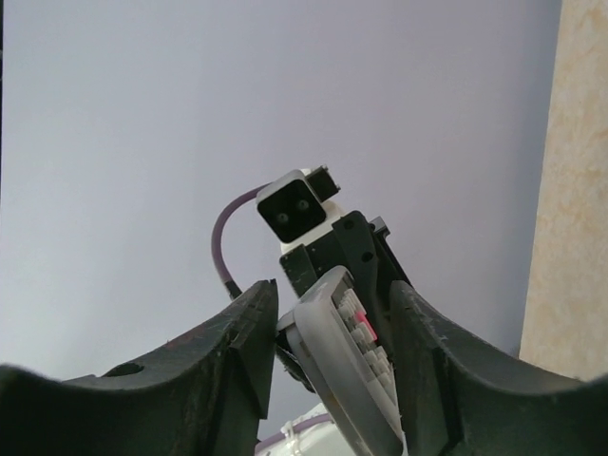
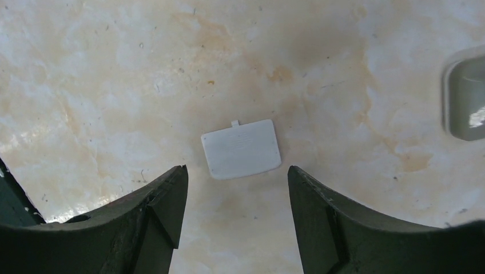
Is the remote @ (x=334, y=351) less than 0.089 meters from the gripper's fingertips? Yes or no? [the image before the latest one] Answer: yes
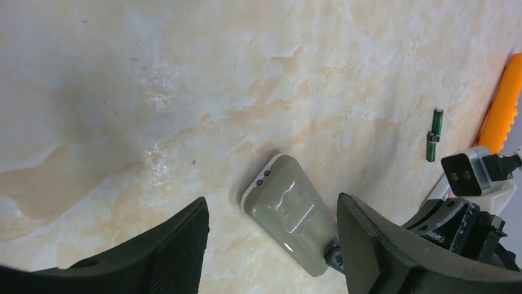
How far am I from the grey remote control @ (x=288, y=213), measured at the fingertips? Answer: about 0.08 meters
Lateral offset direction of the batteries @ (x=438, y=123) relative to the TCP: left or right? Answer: right
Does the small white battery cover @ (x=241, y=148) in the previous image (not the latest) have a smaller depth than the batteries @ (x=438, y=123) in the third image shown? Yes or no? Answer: yes
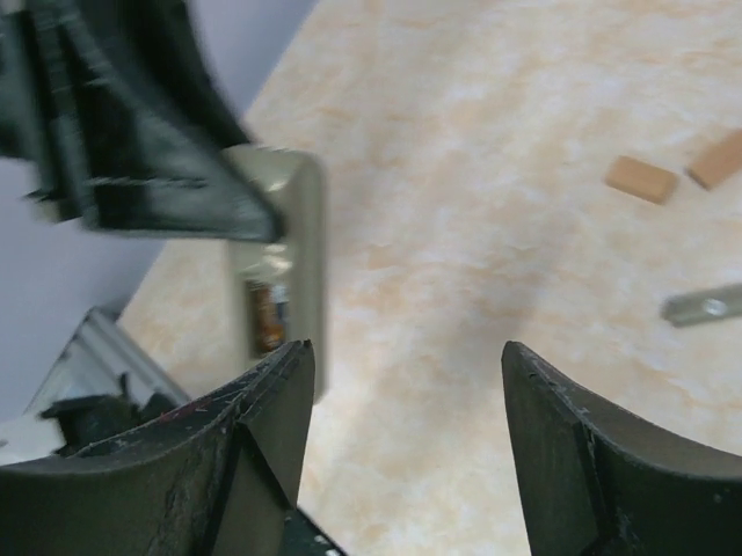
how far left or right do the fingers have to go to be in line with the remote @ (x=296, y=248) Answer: 0.05 meters left
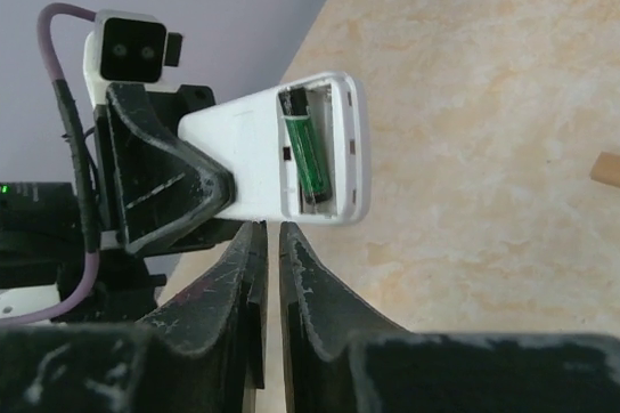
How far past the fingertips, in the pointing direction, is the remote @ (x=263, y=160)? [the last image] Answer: about 0.05 meters
